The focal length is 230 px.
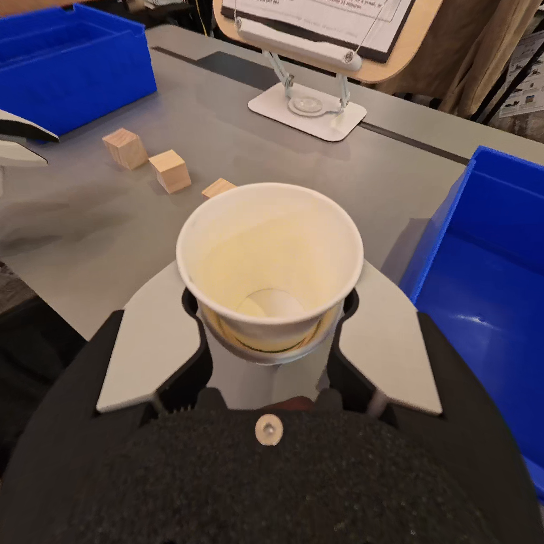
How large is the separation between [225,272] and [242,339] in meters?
0.04

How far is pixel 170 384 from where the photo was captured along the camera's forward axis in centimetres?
6.2

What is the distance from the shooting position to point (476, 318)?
26.6cm

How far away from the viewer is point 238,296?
0.15m

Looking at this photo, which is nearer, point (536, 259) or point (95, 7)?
point (536, 259)

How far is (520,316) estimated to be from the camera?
270 millimetres

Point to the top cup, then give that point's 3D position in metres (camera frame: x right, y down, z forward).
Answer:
[269,250], at (-0.002, -0.014, 0.145)

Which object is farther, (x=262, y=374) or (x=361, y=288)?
(x=262, y=374)

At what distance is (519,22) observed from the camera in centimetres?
98.7

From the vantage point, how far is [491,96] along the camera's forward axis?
1702 millimetres

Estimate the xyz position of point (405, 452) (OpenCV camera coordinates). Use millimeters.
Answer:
(27, 36, 46)

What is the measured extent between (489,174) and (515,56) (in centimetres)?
219.5

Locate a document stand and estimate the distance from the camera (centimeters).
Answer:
[307,114], 47.4 centimeters

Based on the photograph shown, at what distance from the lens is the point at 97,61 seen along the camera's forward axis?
1.295ft

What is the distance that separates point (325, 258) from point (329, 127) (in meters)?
0.44

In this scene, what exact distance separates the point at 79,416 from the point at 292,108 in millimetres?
581

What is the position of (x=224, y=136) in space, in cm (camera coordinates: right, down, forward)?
(-9.0, -25.9, 43.6)

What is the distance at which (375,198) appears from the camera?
0.37 metres

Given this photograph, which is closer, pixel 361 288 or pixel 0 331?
pixel 361 288
